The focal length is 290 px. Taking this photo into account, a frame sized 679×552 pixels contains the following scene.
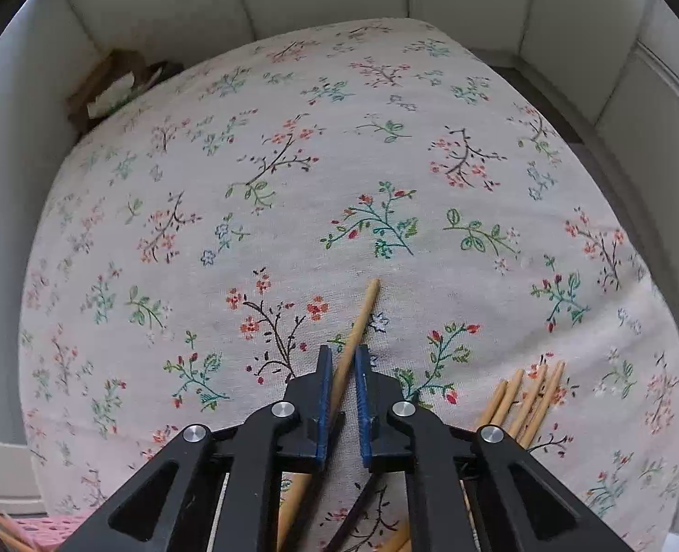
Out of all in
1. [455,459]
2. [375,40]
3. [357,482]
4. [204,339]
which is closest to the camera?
[455,459]

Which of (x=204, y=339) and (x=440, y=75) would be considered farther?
(x=440, y=75)

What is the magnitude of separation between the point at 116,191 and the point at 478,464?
304mm

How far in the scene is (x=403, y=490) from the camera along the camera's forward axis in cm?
9.9

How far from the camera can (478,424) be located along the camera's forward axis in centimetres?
10.6

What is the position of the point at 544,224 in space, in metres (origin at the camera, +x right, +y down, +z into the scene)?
(0.120, -0.031, 0.135)

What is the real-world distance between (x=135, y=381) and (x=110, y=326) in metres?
0.047

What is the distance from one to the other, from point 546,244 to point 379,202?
0.101 metres

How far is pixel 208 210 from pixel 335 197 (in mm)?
82

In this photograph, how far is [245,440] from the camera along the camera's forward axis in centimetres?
6.4

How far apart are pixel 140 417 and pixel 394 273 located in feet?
0.551

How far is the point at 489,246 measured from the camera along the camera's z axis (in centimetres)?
13.5

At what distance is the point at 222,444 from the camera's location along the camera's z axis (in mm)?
67

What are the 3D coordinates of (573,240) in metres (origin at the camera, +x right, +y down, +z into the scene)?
(0.141, -0.023, 0.129)

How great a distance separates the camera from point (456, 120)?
0.169 metres

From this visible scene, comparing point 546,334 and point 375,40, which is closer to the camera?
point 546,334

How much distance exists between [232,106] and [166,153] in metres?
0.069

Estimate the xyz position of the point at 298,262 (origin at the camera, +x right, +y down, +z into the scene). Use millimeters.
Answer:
(-21, -7, 145)

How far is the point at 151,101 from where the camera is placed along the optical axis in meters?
0.243

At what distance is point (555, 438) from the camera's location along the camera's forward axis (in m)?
0.093

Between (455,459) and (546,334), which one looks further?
(546,334)

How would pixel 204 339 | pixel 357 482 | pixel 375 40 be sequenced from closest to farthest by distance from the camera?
1. pixel 357 482
2. pixel 204 339
3. pixel 375 40

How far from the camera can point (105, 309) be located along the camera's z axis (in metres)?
0.152
